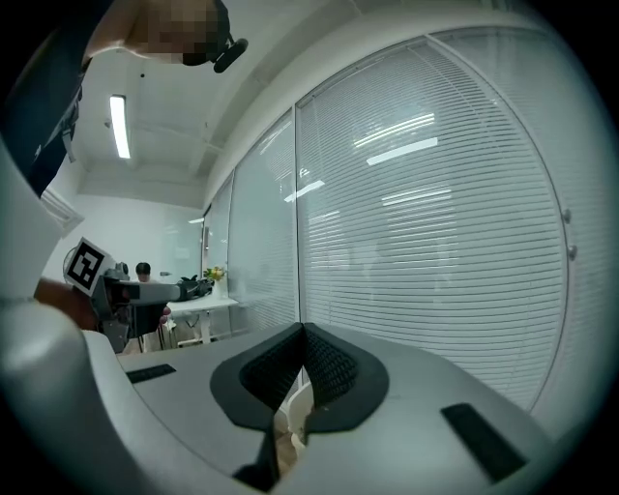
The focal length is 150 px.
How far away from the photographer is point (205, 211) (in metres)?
1.775

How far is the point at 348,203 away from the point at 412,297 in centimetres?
34.0

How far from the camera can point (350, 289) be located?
0.441 meters

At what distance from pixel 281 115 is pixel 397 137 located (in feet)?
2.694

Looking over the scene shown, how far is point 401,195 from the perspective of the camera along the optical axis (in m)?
0.352

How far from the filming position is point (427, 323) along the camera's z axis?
28.4 cm

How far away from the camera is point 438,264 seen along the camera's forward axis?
11.12 inches

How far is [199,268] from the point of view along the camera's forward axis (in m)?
1.809

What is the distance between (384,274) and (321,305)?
25.2cm

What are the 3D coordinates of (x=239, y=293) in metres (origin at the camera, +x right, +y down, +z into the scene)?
(-0.499, 0.324, 0.954)

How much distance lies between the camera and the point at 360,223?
43.6 centimetres

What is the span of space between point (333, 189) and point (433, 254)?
0.385 metres

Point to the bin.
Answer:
(293, 414)

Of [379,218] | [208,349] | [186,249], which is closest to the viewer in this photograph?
[208,349]

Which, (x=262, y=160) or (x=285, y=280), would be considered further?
(x=262, y=160)

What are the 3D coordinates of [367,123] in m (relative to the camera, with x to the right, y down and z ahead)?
(0.212, -0.461, 0.423)

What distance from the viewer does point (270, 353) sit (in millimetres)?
65

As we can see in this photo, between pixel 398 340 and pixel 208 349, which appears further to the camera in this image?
pixel 398 340
